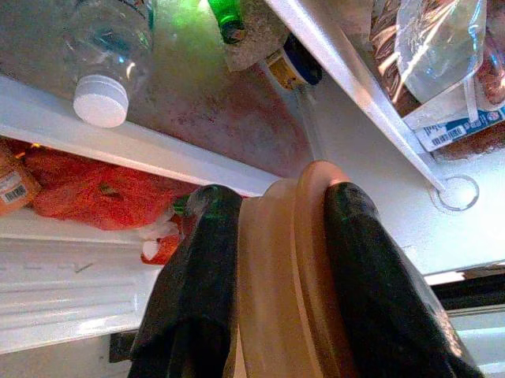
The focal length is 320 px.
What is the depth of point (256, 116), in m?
0.428
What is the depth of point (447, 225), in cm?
42.8
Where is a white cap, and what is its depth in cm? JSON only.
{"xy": [100, 98], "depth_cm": 17.8}
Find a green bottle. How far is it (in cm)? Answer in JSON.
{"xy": [226, 20], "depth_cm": 38.5}
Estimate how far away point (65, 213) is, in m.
0.380
